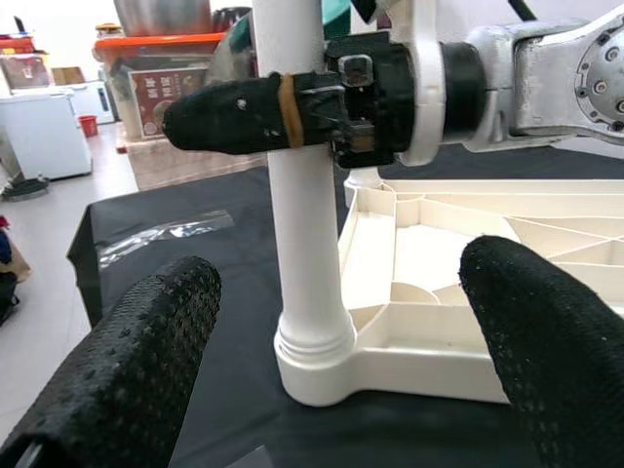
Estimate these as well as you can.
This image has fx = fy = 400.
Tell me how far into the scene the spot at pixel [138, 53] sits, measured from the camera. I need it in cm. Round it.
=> about 108 centimetres
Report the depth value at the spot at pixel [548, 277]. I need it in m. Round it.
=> about 0.08 metres
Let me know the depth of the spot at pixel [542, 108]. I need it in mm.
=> about 183 millimetres
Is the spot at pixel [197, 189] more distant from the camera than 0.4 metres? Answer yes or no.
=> yes
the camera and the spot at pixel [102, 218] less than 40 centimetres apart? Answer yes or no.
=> no
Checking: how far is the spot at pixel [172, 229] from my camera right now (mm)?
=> about 519 millimetres
